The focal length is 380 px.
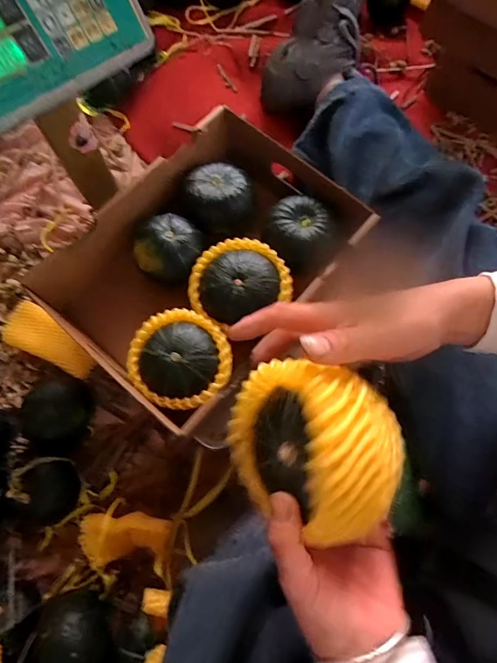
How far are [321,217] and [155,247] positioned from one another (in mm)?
207

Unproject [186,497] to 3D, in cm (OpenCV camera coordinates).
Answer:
(-8.3, 22.4, 50.8)

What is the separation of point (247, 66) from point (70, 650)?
0.94 m

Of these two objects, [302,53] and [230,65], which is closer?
[302,53]

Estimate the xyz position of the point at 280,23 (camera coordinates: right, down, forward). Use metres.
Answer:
(0.065, -0.625, 0.763)

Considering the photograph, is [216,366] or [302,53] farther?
[302,53]

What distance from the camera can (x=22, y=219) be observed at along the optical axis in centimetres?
63.6

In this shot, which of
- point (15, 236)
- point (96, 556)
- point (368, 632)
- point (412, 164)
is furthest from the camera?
point (15, 236)

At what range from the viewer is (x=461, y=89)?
28.75 inches

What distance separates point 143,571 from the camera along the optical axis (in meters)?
0.50

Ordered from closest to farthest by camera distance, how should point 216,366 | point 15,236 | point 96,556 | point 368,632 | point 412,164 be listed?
point 368,632
point 216,366
point 96,556
point 412,164
point 15,236

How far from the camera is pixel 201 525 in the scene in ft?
1.58

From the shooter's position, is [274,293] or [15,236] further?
[15,236]

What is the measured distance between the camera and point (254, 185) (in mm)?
560

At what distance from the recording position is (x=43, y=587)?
1.583 feet

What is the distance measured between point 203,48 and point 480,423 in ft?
2.65

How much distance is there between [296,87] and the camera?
660 millimetres

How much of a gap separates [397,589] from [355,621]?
4.3 centimetres

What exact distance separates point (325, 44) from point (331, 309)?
613 mm

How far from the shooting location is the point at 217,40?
0.76 metres

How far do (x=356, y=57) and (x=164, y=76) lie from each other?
0.36 m

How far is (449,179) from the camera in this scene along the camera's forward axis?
0.43 m

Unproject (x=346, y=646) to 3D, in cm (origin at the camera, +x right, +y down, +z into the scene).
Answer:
(5.7, 18.3, 21.9)
